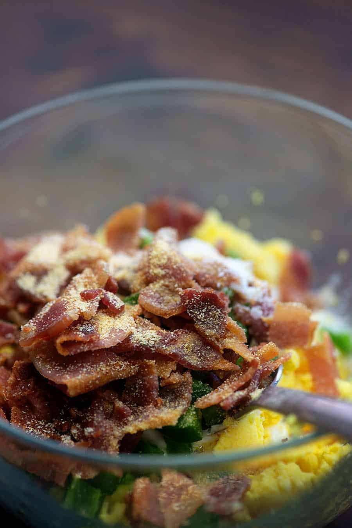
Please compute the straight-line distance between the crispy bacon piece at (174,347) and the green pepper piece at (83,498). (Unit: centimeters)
5.9
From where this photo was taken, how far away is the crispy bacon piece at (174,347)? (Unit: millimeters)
291
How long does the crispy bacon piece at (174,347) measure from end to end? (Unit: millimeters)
37
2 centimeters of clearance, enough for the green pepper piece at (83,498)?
Yes
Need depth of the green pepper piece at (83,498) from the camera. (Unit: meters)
0.261
